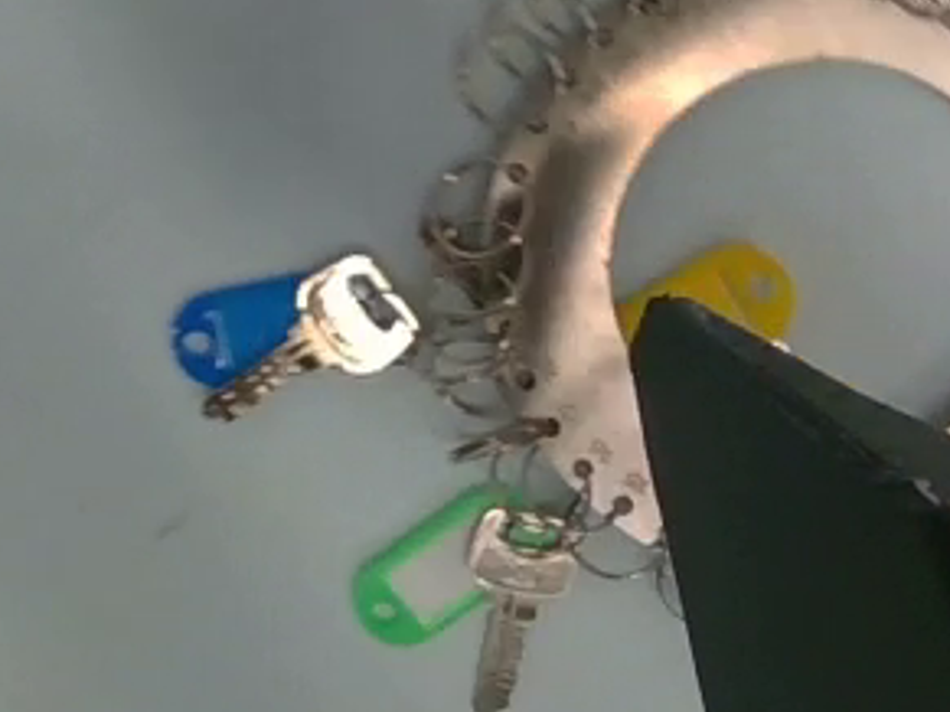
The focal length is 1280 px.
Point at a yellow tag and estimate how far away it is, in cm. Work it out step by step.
Position in the image: (732, 279)
Endpoints: (637, 293), (791, 289)
Size in the image = sqrt((791 - 637)^2 + (293 - 289)^2) = 154 px
True size: about 3.2 cm
Distance from the camera = focal length * true size / size in the image = 1280 * 3.2 / 154 = 26.6 cm
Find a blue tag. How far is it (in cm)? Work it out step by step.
Position in the image: (226, 328)
Endpoints: (173, 348), (294, 321)
Size in the image = sqrt((294 - 173)^2 + (348 - 321)^2) = 124 px
True size: about 2.9 cm
Distance from the camera = focal length * true size / size in the image = 1280 * 2.9 / 124 = 29.9 cm
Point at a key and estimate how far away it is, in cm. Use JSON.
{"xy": [523, 550], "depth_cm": 29.0}
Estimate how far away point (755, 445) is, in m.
0.112
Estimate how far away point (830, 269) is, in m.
0.273
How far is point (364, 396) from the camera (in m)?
0.291
